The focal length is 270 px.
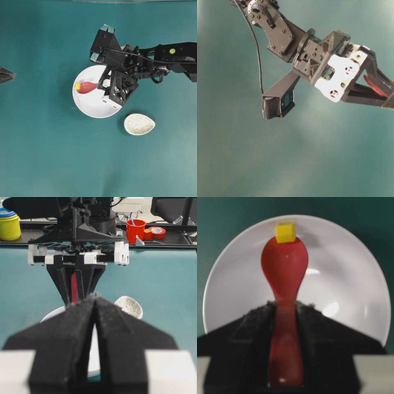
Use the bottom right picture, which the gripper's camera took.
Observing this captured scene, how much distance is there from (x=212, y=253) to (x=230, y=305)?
8.5 centimetres

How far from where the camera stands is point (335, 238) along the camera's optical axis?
0.24m

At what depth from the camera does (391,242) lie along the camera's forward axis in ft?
0.91

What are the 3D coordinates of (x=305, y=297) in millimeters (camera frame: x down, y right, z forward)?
(2, 10, 277)

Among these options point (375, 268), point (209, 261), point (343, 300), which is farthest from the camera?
point (209, 261)

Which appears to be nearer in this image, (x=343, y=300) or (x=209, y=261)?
(x=343, y=300)

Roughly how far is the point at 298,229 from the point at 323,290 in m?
0.07

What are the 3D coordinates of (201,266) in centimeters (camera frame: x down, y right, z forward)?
(-3.5, -11.0, 31.3)

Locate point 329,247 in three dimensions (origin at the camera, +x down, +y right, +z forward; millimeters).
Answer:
(-45, 32, 254)

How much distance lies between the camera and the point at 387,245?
0.914ft

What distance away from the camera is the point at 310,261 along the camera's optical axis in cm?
27.1

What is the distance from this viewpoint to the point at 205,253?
1.027 feet

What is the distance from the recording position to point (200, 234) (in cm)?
31.5

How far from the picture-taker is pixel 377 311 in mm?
223

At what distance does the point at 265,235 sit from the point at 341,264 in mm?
77

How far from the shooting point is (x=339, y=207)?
0.947ft

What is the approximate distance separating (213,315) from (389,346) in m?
0.18

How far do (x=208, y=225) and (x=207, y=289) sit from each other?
0.11 m

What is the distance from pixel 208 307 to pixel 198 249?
0.10 metres

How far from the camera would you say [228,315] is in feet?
0.84

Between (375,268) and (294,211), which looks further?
(294,211)

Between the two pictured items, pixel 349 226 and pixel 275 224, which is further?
pixel 349 226

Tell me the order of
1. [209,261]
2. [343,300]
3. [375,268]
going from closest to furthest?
[375,268], [343,300], [209,261]
